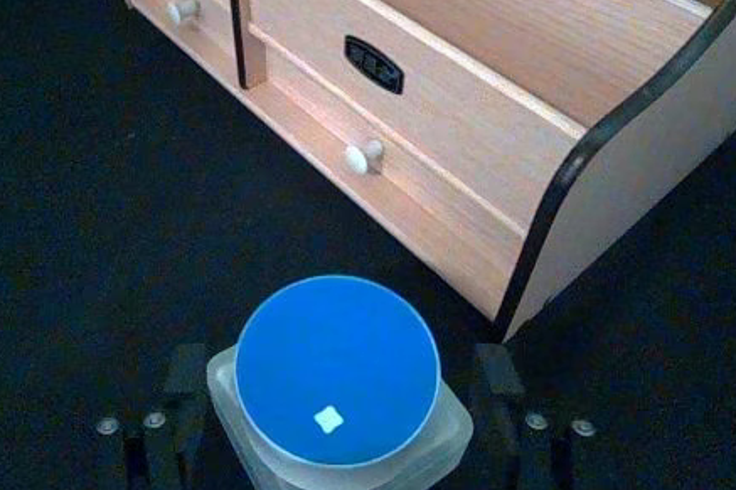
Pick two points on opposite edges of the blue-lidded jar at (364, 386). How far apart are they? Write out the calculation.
Real span ≈ 6.2 cm
Edge pixels: (234, 449), (438, 352)
Span in the image = √((438 − 234)² + (449 − 352)²) = 226 px
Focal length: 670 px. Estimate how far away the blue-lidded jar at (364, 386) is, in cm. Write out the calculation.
Depth = focal length × real span ÷ span in the image = 670 × 6.2 ÷ 226 = 18.4 cm
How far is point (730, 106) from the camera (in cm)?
26.3
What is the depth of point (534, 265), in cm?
19.7
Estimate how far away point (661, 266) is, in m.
0.254
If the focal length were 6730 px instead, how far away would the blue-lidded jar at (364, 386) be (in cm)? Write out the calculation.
Depth = focal length × real span ÷ span in the image = 6730 × 6.2 ÷ 226 = 184.6 cm
